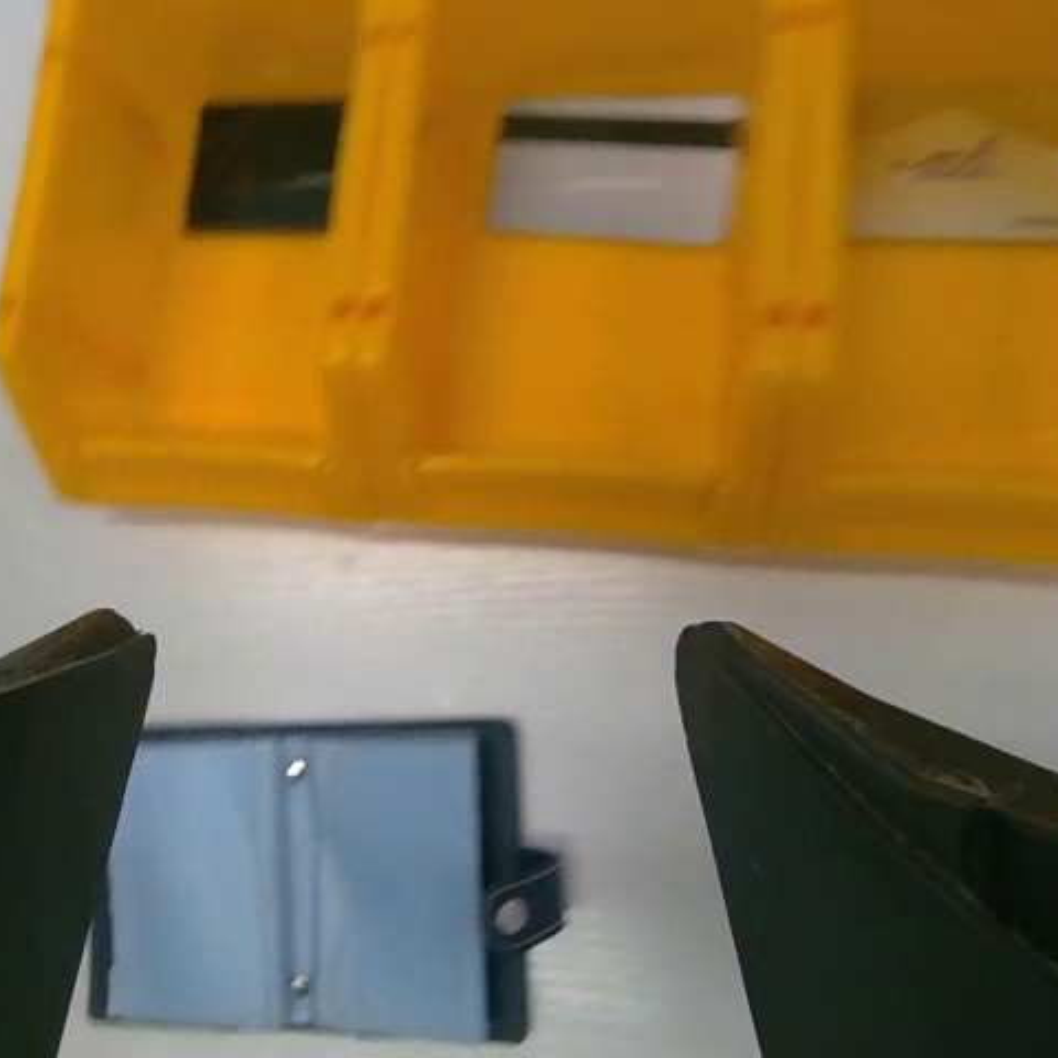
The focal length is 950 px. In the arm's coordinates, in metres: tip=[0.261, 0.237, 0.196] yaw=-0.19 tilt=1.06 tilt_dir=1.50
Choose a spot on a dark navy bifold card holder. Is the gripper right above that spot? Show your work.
Dark navy bifold card holder: at (331, 898)
Going straight down, the gripper lands at: (531, 668)
Gap right in the image ≈ -0.070 m
Gap up in the image ≈ -0.078 m
Image right, in the arm's axes = (cos(yaw), sin(yaw)) = (cos(-0.19), sin(-0.19)) = (0.982, -0.189)
Image up, in the arm's axes = (-sin(yaw), cos(yaw)) = (0.189, 0.982)
Move = gap right × image right + gap up × image up = -0.070 × (0.982, -0.189) + (-0.078) × (0.189, 0.982) = (-0.083, -0.063) m
Goal = tip + move = (0.261, 0.237) + (-0.083, -0.063) = (0.178, 0.174) m
Distance to move = √((-0.083)² + (-0.063)²) = 0.104 m
Lined up (within 0.02 m)? 0.104 ≥ 0.02, so no
